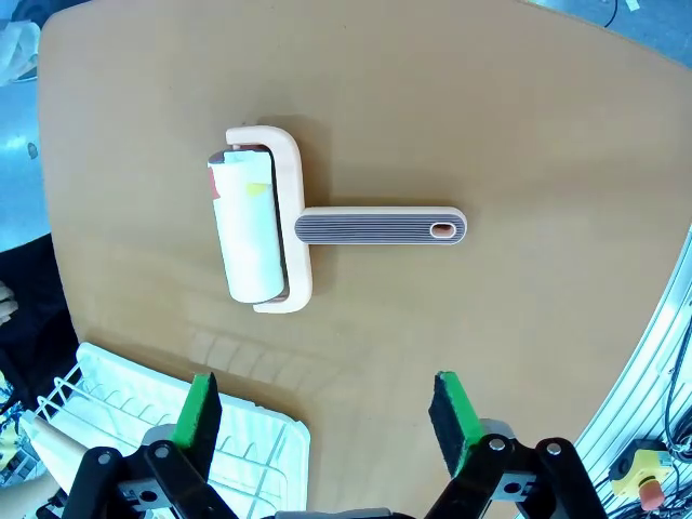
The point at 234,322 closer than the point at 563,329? no
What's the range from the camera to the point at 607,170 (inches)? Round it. 9 inches
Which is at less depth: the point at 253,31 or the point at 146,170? the point at 253,31
